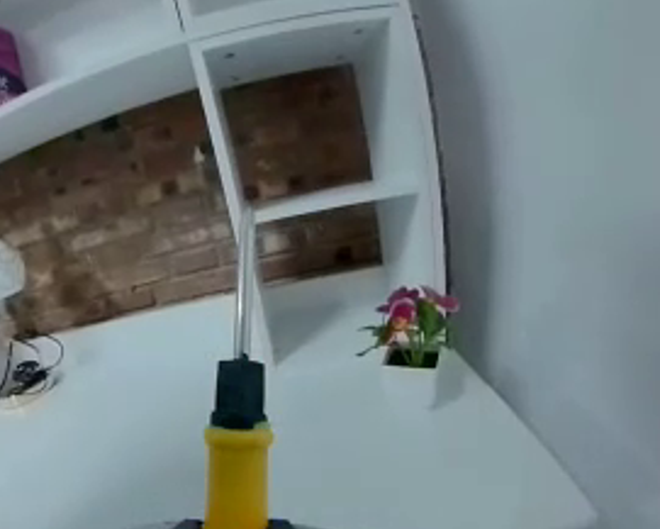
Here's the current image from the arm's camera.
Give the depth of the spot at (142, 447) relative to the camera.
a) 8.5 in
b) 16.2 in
b
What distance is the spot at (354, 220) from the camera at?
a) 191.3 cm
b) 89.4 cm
b
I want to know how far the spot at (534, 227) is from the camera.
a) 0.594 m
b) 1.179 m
a
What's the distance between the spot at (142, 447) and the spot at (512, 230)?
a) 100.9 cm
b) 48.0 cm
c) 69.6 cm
c
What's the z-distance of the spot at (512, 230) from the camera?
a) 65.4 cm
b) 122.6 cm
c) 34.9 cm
a
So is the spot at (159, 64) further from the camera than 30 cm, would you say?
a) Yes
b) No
a
